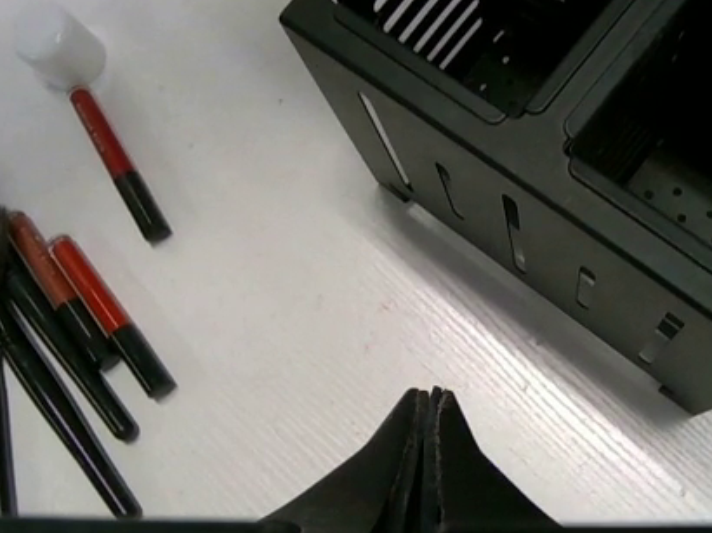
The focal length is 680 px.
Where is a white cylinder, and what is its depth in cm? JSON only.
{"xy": [54, 42], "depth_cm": 35.1}
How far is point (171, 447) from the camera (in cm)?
32.6
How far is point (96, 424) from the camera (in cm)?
33.3
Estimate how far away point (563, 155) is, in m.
0.191
